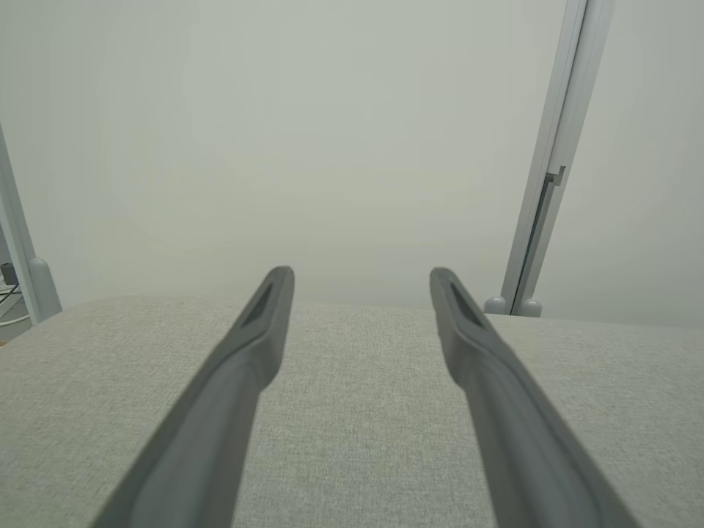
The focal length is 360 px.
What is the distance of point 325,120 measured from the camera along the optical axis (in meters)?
0.601

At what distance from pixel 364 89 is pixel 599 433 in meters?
0.544

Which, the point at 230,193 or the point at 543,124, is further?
the point at 230,193

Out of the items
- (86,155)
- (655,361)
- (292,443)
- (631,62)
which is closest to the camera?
(292,443)

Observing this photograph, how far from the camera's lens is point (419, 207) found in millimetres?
644

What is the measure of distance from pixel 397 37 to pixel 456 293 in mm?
574

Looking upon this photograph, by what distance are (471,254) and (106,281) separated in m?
0.761

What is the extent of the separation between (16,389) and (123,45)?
556 millimetres

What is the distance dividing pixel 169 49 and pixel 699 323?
111.3cm

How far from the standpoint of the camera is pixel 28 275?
32.93 inches

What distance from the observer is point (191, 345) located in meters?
0.348

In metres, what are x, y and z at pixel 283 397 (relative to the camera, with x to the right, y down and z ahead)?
(-0.052, 0.102, 0.283)

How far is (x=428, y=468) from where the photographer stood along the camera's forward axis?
227 millimetres

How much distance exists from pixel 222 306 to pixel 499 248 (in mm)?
490

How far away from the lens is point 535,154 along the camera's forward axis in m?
0.584

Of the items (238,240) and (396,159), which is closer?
(396,159)

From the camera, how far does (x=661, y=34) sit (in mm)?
488

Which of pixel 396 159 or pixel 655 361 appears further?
pixel 396 159

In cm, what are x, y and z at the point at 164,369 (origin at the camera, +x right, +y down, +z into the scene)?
(-15.8, 8.9, 31.5)

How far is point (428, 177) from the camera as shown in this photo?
2.036 feet

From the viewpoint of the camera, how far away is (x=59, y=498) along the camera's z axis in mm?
212

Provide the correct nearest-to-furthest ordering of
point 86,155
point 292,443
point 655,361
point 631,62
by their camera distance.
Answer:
point 292,443, point 655,361, point 631,62, point 86,155

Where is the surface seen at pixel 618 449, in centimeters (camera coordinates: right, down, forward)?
(18.5, 12.9, 23.6)
